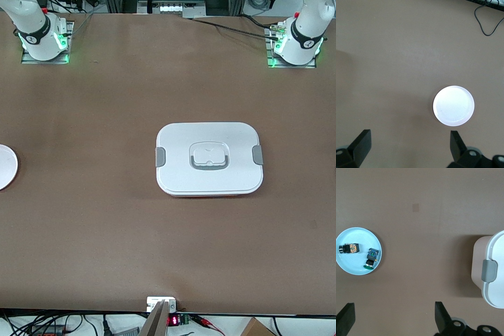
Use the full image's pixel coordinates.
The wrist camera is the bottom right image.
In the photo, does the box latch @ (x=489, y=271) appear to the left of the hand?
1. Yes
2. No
2
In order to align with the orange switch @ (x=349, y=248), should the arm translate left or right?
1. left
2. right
1
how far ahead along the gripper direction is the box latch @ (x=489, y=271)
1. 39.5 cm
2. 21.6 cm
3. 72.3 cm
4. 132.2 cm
2
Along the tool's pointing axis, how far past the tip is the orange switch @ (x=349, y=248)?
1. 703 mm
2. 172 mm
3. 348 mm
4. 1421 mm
3
